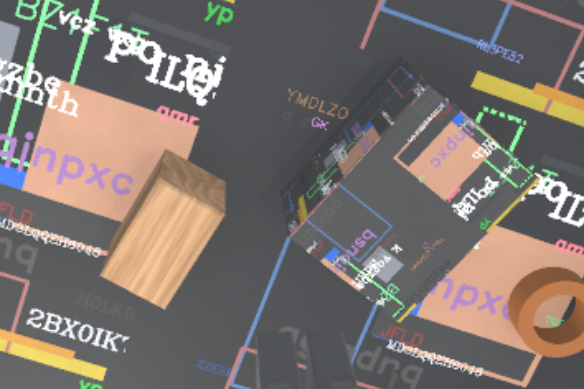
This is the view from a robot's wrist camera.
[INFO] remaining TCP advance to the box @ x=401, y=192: 26.7 cm
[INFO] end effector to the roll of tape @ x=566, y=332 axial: 32.7 cm
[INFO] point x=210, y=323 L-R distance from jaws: left 2.1 cm
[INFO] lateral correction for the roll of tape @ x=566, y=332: right 19.1 cm
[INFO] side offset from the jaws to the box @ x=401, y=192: right 7.4 cm
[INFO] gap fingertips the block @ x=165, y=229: 29.9 cm
